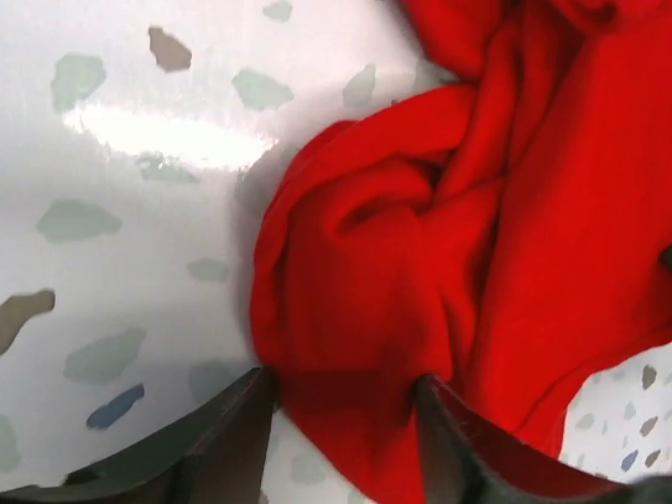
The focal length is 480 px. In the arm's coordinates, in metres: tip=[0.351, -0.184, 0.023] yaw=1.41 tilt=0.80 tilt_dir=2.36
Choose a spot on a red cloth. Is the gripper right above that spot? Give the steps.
Red cloth: at (472, 234)
Spot straight below the gripper: (341, 379)
Error right in the picture ≈ 0.038 m
Error up in the picture ≈ 0.044 m
Picture right, in the arm's axes = (cos(yaw), sin(yaw)) = (cos(1.41), sin(1.41)) = (0.160, 0.987)
Picture up, in the arm's axes = (-sin(yaw), cos(yaw)) = (-0.987, 0.160)
Move = error right · picture right + error up · picture up = 0.038 · (0.160, 0.987) + 0.044 · (-0.987, 0.160) = (-0.037, 0.045) m
Goal = tip + move = (0.351, -0.184) + (-0.037, 0.045) = (0.314, -0.139) m
Length of the move = √((-0.037)² + 0.045²) = 0.058 m
Lined up (within 0.02 m)? 0.058 ≥ 0.02, so no
